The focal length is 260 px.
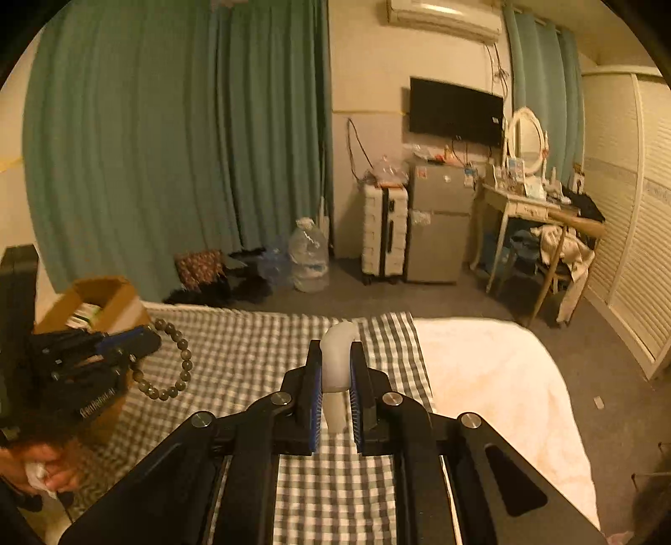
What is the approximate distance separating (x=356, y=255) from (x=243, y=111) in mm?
1492

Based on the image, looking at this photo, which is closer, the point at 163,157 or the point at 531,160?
the point at 163,157

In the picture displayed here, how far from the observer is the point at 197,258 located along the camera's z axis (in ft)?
5.276

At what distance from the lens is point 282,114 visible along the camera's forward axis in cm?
160.6

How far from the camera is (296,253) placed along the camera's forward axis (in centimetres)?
151.7

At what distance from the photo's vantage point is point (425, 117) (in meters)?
1.405

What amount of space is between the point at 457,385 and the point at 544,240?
123.4 cm

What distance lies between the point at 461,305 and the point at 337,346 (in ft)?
5.104

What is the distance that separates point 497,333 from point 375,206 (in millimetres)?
1152

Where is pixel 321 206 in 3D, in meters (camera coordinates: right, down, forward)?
(-0.103, -0.568, 1.900)

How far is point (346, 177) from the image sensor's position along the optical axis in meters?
1.769

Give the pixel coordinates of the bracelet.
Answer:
[178,365]

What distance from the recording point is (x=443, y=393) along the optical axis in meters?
0.326

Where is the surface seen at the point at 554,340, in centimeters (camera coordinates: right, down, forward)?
(129.6, 35.1, 108.8)

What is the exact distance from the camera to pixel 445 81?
1.246m

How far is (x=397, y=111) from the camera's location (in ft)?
4.829

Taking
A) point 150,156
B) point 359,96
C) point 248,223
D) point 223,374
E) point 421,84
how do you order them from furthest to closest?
point 248,223 > point 359,96 > point 421,84 > point 150,156 > point 223,374

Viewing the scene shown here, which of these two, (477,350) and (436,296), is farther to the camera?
(436,296)
